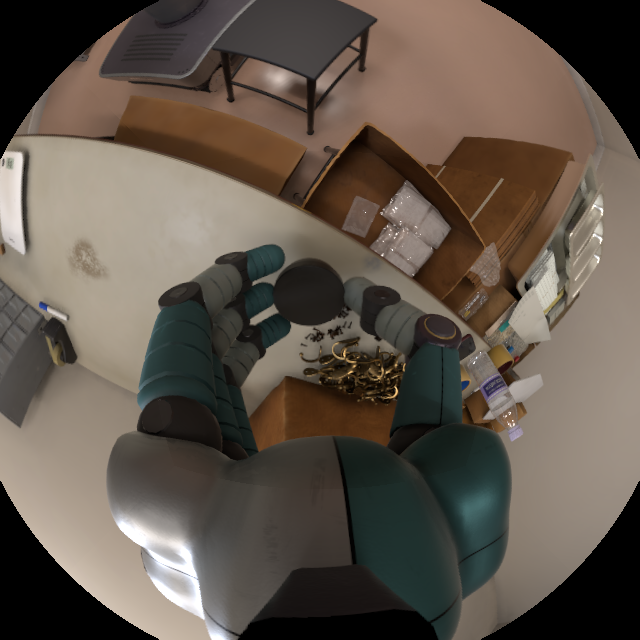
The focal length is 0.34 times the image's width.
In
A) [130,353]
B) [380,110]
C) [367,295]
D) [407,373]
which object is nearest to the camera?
[407,373]

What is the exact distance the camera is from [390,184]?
38.7 cm

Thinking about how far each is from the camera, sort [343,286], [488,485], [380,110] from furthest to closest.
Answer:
[380,110]
[343,286]
[488,485]

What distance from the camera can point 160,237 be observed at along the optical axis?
0.205m

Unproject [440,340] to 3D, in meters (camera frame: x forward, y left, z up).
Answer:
(0.118, -0.074, -0.013)

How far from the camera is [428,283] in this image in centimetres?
47.7

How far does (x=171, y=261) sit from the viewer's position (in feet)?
0.751

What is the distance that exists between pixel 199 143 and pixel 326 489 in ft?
1.794

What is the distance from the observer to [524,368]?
3.289 feet

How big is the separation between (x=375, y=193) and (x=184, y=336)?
464mm

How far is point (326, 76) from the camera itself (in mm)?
464

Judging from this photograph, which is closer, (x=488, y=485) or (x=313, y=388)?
(x=488, y=485)

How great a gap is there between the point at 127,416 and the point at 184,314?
0.660 m

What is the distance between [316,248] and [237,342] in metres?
0.140

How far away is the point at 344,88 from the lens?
1.664ft

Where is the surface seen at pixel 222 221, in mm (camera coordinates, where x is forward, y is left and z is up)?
(209, 110, 111)

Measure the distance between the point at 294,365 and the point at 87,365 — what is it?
2.096 ft

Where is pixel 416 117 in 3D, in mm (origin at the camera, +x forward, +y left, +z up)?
(584, -428, 898)

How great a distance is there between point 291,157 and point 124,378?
677mm

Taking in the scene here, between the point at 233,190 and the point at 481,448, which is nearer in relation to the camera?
the point at 481,448

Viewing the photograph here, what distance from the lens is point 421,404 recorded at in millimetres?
87

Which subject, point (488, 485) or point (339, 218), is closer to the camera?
point (488, 485)

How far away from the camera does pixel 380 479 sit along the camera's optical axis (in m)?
0.031
